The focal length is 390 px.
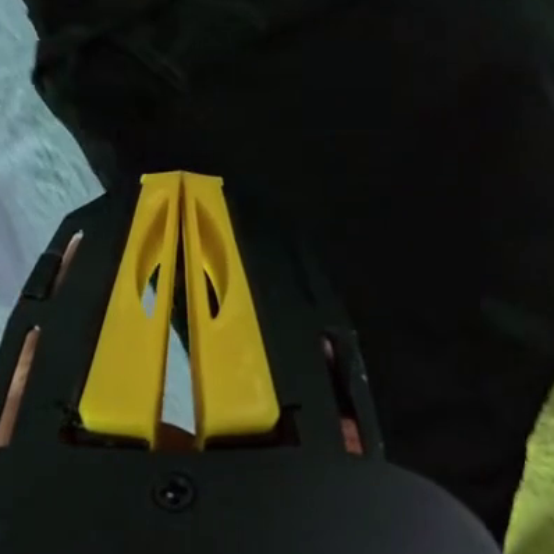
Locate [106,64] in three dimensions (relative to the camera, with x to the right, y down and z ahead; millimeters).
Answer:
(-157, -201, 312)

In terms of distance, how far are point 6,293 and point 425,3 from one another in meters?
0.54

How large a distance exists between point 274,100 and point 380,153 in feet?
0.36

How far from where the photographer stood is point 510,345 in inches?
14.46

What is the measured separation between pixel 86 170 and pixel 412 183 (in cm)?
30.5

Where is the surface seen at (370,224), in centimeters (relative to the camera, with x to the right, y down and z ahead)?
(8.4, -4.4, 35.1)

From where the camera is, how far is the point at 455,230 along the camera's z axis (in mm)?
363

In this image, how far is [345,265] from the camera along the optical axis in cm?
34.5

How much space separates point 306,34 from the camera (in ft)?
1.15

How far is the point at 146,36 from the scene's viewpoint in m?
0.31

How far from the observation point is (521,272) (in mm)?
373

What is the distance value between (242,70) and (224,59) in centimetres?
2.1

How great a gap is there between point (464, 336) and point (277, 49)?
1.062ft

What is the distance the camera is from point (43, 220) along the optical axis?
1.026ft

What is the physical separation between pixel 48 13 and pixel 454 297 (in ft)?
1.60

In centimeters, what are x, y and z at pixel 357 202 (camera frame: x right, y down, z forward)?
(7.3, -6.4, 34.9)

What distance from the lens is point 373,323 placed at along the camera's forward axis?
346mm

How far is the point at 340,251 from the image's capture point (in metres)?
0.34
